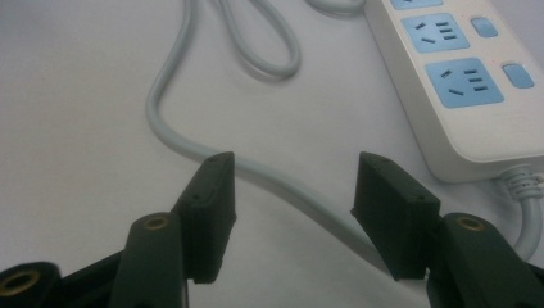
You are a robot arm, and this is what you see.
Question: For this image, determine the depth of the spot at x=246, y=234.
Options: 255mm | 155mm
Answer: 155mm

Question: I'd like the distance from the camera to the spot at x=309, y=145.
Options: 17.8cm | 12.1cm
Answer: 17.8cm

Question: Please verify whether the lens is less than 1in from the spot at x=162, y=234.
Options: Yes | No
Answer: No

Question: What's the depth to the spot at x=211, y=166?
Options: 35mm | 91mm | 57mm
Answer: 91mm

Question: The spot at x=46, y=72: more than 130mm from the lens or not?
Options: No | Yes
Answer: Yes

